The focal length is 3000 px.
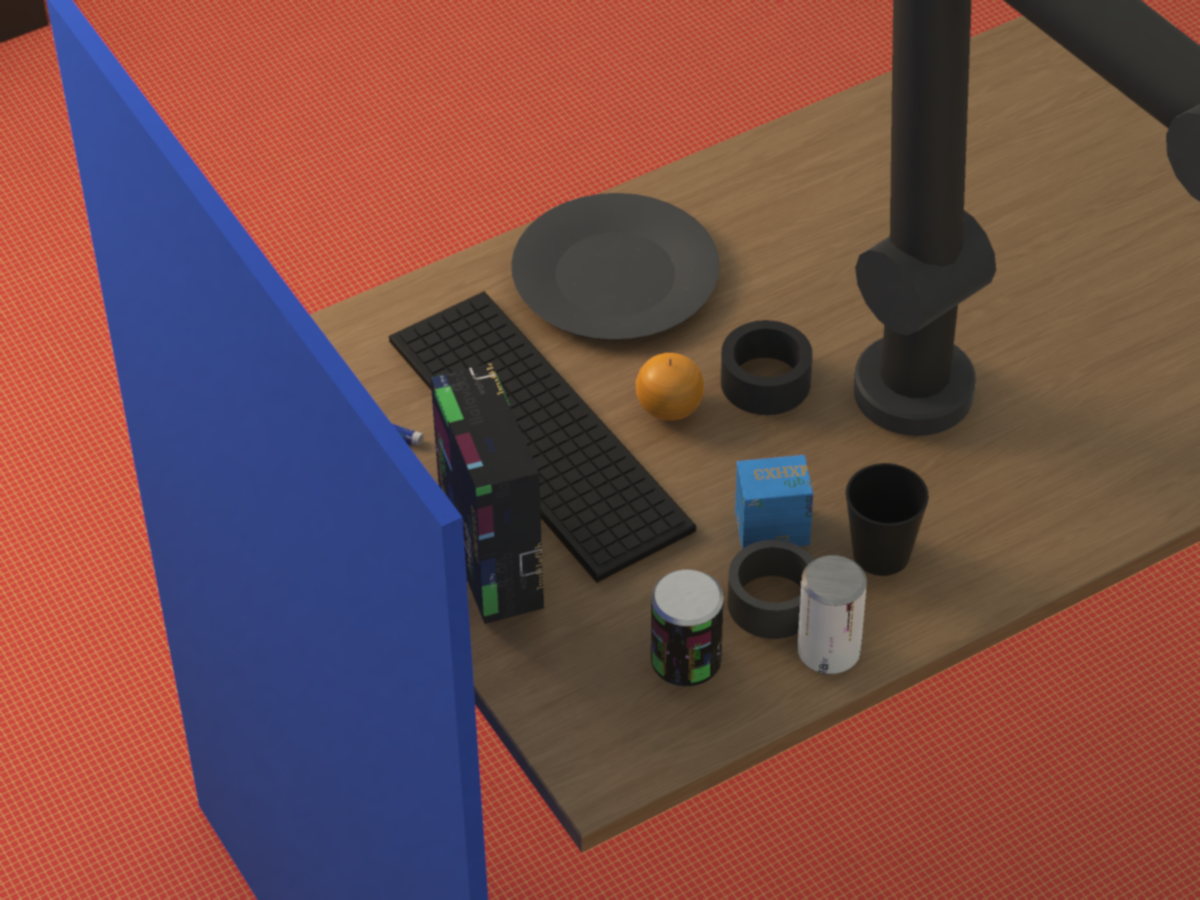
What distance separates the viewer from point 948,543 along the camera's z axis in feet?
10.661

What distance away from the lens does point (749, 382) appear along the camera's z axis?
3.347 meters

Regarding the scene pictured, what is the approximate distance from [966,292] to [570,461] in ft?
1.548

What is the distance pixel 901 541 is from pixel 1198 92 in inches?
24.08

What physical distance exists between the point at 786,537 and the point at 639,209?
0.540 m

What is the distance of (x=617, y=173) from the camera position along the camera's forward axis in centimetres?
485.6

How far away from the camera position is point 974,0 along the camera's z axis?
513.8 centimetres

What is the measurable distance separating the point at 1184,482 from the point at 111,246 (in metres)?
1.194

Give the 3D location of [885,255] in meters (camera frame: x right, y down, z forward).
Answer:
(0.304, -0.207, 3.194)

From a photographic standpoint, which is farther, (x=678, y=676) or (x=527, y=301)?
(x=527, y=301)

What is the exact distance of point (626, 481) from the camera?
10.799ft

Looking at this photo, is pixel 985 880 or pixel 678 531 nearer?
pixel 678 531

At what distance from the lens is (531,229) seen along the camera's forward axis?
11.669 ft

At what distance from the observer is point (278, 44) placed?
5.079 m

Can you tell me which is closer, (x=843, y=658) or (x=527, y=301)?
(x=843, y=658)

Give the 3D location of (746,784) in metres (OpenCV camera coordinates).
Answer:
(0.197, 0.451, 4.046)

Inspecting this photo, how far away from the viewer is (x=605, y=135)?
4918 millimetres
